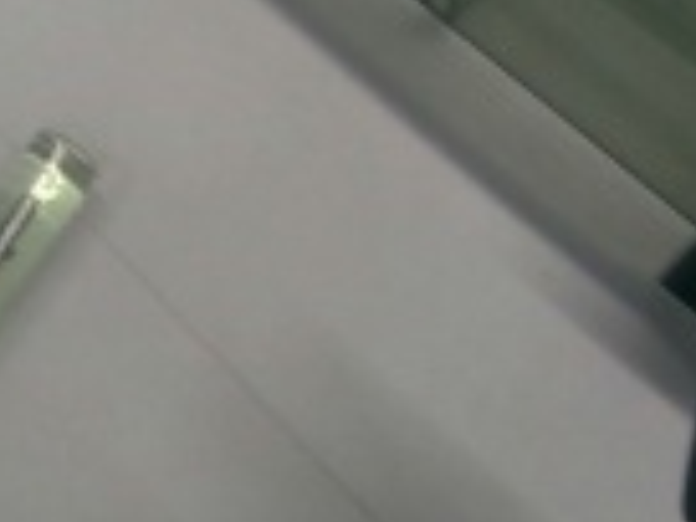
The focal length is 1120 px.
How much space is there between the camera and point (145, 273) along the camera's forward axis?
147mm

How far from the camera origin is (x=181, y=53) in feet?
0.522

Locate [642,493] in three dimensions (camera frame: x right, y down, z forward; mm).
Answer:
(34, 28, 143)

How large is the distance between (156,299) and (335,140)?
0.033 m

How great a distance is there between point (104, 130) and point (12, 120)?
0.013m

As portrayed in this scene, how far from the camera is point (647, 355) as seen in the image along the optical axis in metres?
0.150

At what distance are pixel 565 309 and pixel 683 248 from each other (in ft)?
0.057

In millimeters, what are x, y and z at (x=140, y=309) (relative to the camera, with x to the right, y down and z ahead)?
(-28, 6, 145)

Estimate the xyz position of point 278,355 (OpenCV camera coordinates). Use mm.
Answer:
(-9, 12, 145)

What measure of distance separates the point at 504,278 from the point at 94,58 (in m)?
0.065

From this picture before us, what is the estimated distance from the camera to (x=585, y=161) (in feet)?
0.518

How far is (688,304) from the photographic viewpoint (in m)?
0.147

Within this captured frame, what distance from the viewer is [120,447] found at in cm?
13.9

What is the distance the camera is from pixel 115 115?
6.09 inches

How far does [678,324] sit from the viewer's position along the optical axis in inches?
5.96

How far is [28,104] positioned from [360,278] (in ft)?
0.174

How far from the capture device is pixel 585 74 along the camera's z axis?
0.145 metres

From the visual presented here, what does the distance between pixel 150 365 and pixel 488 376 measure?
0.043 m
